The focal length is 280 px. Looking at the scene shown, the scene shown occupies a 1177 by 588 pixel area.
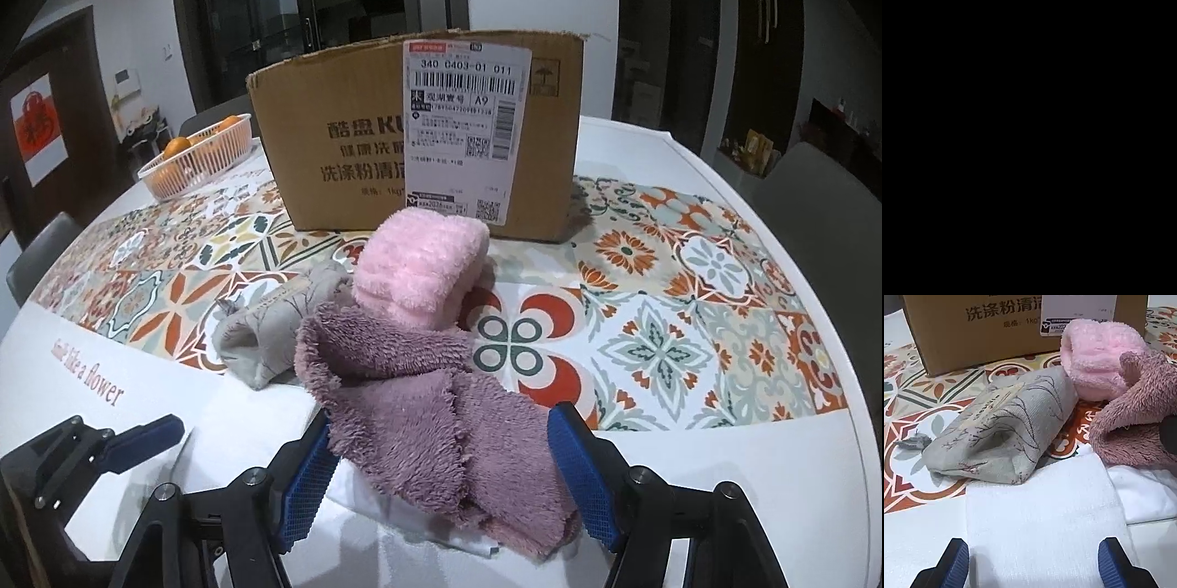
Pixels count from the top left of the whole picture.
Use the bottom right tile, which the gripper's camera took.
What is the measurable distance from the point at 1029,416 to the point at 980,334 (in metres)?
0.136

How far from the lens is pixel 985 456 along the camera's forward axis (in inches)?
5.90

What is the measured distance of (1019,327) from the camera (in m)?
0.242

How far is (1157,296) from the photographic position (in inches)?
17.70

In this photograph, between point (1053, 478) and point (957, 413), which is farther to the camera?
point (957, 413)

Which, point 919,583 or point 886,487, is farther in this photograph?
point 886,487

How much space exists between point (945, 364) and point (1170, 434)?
0.696 feet

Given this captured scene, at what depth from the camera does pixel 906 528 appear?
0.458ft

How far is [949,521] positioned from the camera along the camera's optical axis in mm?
141

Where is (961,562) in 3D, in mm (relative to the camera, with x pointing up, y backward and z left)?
(-49, -104, 29)

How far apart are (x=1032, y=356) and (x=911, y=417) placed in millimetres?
128

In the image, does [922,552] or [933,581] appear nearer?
[933,581]

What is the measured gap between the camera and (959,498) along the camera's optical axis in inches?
5.98

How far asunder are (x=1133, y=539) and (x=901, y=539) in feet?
0.401

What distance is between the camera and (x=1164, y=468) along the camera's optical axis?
0.145 m

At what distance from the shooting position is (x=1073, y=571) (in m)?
0.115

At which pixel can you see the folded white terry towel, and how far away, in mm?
(1040, 527), 133 mm

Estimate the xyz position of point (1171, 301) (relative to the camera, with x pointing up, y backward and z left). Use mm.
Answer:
(271, -427, -261)
